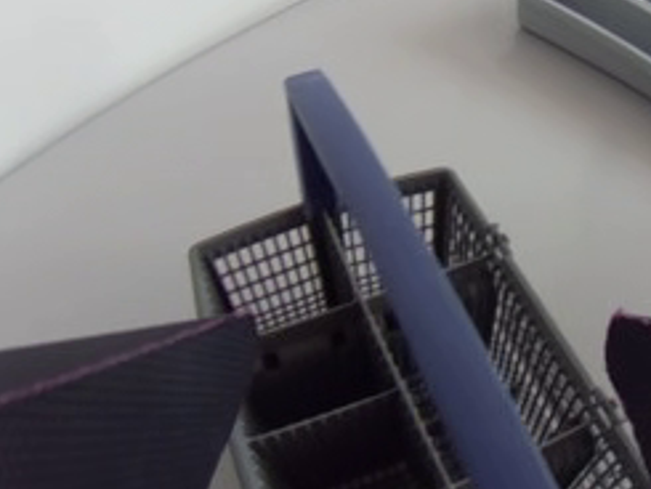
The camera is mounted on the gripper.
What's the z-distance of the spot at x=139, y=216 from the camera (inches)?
Its depth is about 19.5 in.
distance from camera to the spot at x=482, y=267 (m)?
It's about 0.291 m away.
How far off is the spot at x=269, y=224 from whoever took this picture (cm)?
It's about 31.5 cm away.
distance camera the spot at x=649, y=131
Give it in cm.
The spot at x=649, y=131 sits about 48.6 cm away.
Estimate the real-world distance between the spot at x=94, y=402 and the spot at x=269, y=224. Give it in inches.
~9.7 in
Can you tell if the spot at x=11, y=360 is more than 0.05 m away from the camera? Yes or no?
yes
